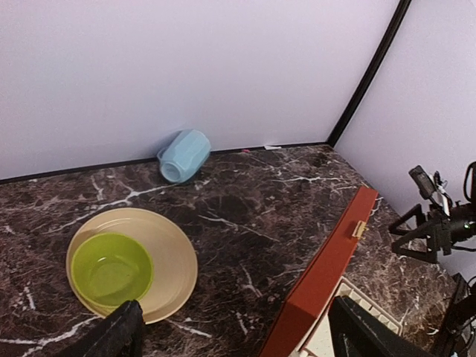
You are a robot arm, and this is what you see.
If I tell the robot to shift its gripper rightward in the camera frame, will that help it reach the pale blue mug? No
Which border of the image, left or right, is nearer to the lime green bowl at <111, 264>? Left
